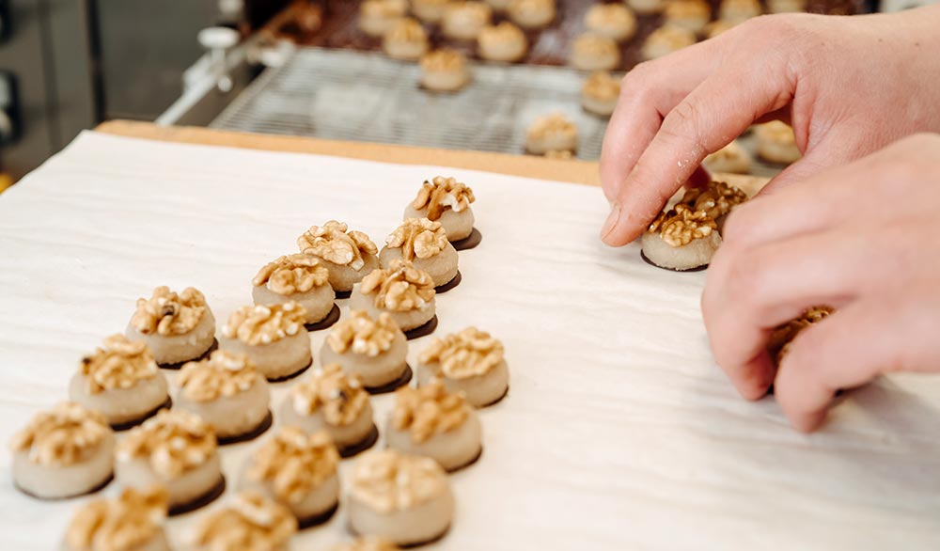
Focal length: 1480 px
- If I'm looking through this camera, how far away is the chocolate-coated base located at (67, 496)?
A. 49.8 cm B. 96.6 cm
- A
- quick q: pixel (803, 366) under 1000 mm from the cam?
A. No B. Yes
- B
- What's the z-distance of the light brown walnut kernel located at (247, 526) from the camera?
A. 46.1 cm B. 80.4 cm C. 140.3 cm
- A
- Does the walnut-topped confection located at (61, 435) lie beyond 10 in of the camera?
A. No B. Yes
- B
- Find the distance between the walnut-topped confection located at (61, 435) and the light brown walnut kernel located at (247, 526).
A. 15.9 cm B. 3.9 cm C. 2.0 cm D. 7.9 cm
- D
